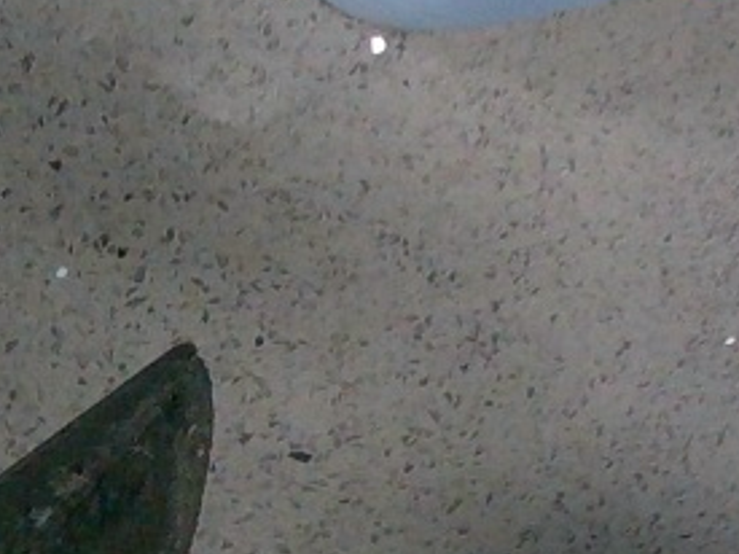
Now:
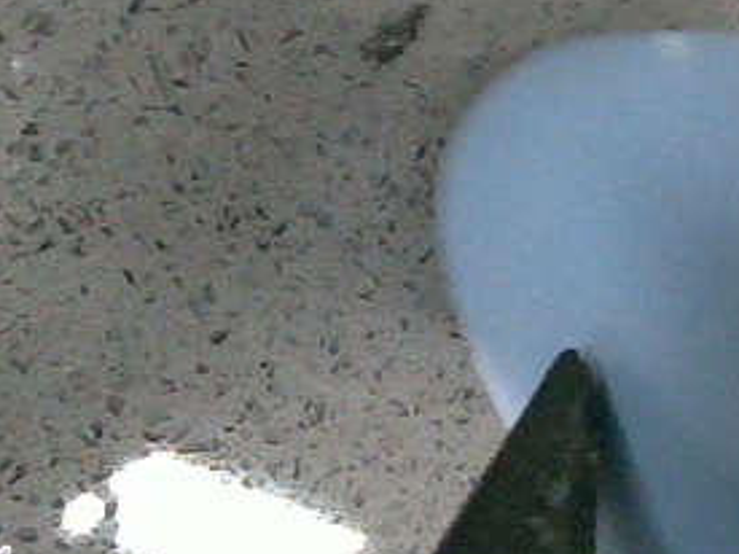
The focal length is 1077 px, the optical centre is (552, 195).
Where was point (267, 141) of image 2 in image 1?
out of view
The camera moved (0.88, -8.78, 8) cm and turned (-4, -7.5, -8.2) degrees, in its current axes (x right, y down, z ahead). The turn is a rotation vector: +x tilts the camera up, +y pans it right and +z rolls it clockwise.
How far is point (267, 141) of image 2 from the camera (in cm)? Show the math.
In image 1: out of view, so can't triangulate
Depth by eye ≈ 16.4 cm
